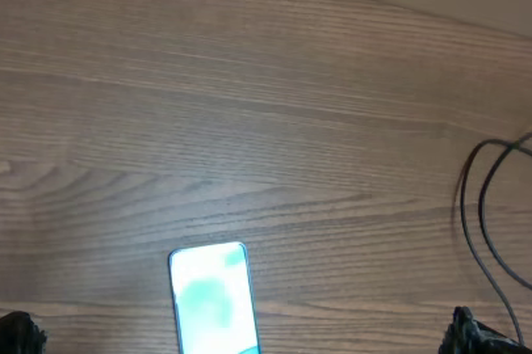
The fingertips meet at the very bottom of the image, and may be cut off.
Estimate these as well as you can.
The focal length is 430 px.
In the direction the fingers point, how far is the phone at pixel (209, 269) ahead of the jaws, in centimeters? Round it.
~26 cm
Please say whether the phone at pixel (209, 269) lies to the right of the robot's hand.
no
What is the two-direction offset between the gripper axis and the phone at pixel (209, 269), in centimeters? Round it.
left: 4 cm / down: 18 cm
